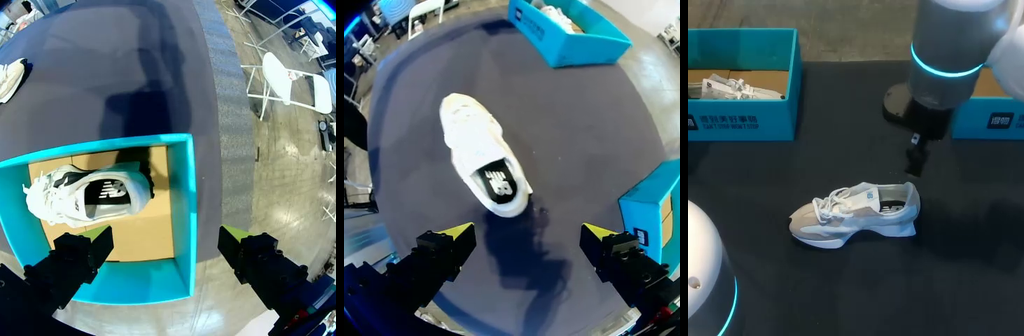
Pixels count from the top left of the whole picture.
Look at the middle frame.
What distance is the surface at [622, 140] from the camera at, in millimetres? Return JSON.

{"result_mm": 328}

How far back from the lens is the shoe at [484, 157], in millimetres? Return JSON.

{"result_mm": 209}

Estimate how far from the lens the surface at [451, 180] is. Use millimetres. Return JSON.

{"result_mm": 313}

